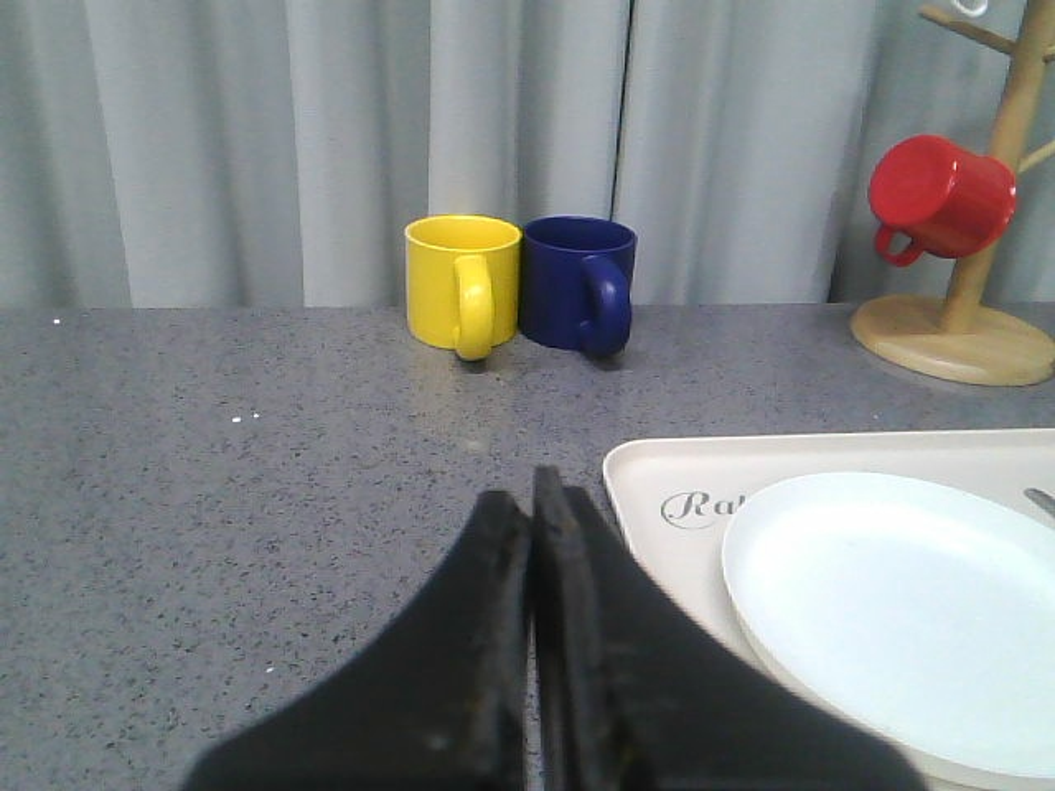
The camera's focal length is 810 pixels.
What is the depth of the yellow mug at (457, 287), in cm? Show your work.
Physical size ≈ 8.4 cm
Edges: (407, 287), (518, 287)
Size in the image = 518 - 407 = 111 px
Distance from the camera = focal length × physical size / size in the image = 810 × 8.4 / 111 = 61.3 cm
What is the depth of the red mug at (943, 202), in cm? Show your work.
Physical size ≈ 8.7 cm
Edges: (934, 135), (951, 257)
Size in the image = √((951 - 934)² + (257 - 135)²) = 123 px
Distance from the camera = focal length × physical size / size in the image = 810 × 8.7 / 123 = 57.3 cm
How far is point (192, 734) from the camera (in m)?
0.306
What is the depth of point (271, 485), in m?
0.448
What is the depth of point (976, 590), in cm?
38.8
